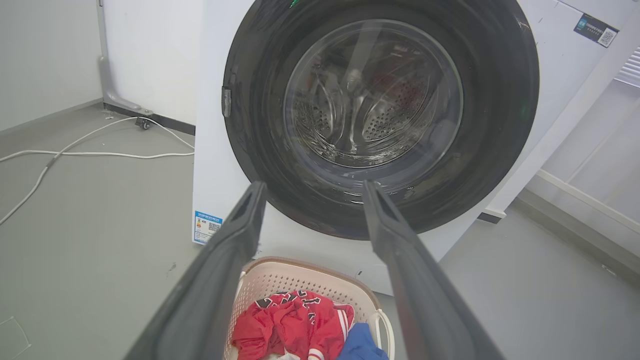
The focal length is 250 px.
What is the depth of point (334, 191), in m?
0.502
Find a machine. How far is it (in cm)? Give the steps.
Location: (401, 93)
Edges: (195, 147), (531, 147)
Size in pixels = 531 - 195 = 336 px
True size ≈ 63.6 cm
Depth = focal length · true size / size in pixels = 250 · 63.6 / 336 = 47.3 cm
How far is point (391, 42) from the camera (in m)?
0.378
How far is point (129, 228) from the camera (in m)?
0.664
